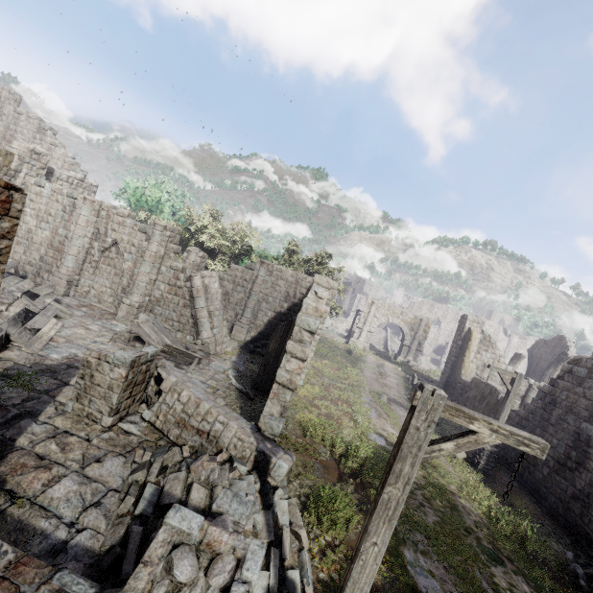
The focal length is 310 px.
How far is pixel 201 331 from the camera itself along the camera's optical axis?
17260 millimetres

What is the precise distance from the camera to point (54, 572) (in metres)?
3.97

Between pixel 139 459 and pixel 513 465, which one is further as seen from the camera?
pixel 513 465

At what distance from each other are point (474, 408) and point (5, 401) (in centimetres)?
2331

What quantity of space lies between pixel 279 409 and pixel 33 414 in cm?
656

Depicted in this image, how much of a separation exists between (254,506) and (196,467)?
1.55 meters

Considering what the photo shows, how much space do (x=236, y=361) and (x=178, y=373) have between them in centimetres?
739

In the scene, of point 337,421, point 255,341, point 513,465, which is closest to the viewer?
point 337,421

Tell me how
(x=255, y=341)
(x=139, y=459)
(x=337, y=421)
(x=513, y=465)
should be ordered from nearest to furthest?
(x=139, y=459)
(x=337, y=421)
(x=513, y=465)
(x=255, y=341)

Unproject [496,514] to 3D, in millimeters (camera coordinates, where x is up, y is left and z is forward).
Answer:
(-7441, -6800, 10478)

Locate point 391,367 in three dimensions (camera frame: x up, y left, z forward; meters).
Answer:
(-6.87, -9.14, 29.80)

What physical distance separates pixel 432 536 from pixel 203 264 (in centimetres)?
2074

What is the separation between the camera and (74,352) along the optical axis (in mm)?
11748

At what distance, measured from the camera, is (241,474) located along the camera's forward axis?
7454 millimetres

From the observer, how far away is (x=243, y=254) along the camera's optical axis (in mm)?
29202

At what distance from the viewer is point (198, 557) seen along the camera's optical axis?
383 centimetres

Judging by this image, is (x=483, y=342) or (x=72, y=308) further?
(x=483, y=342)

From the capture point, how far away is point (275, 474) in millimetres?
7818

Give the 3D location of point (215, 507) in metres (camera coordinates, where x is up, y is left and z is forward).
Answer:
(-4.17, 1.61, 6.02)

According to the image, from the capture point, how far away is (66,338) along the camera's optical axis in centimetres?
1275

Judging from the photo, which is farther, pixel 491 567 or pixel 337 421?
pixel 337 421

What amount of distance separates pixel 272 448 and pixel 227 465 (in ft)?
5.21

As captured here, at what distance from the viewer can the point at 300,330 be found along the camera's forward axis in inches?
392
